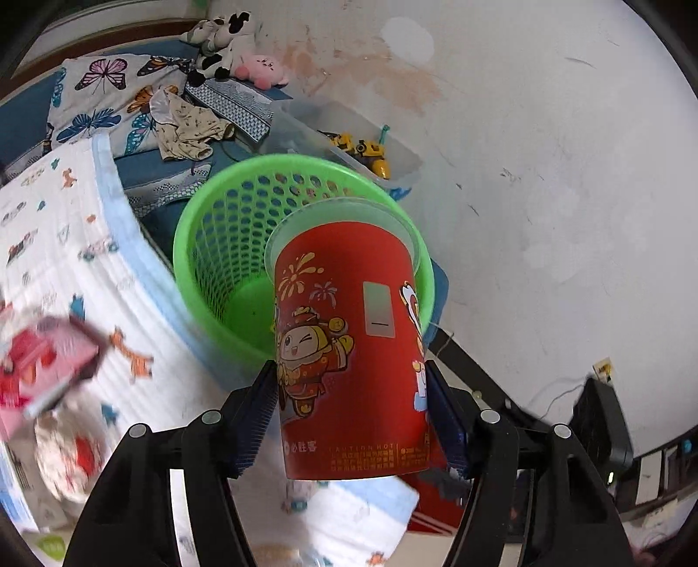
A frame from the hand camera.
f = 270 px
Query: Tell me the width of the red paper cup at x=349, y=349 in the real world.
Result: 0.062 m
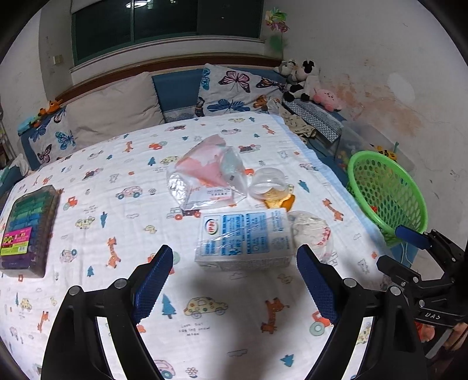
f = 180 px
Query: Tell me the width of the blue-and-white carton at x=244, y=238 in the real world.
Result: 0.068 m
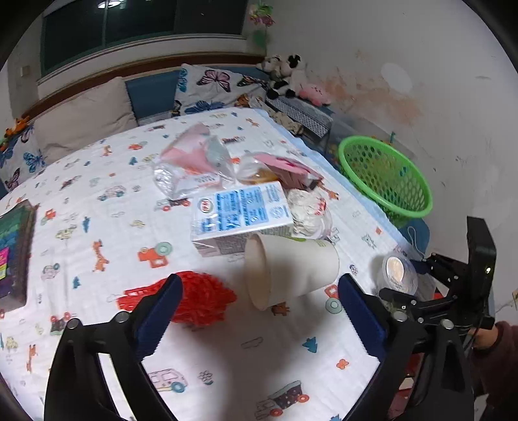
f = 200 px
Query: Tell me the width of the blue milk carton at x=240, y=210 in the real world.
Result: 0.066 m
